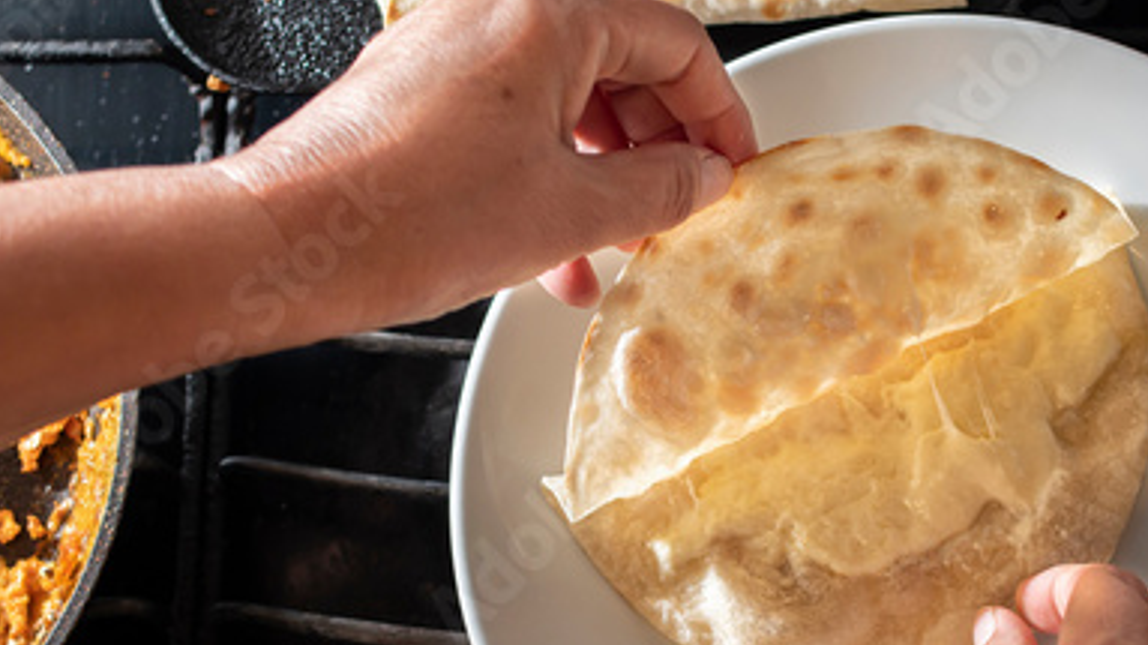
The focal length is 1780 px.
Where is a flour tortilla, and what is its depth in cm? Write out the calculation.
Position in the image: (864, 403)
Edge pixels: (600, 565), (1128, 235)
Span in the image = √((1128 − 600)² + (565 − 235)²) = 623 px
Actual span ≈ 19.0 cm
Depth = focal length × actual span / span in the image = 1780 × 19.0 / 623 = 54.3 cm
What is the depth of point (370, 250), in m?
0.457
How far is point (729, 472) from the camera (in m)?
0.558
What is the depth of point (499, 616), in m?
0.543
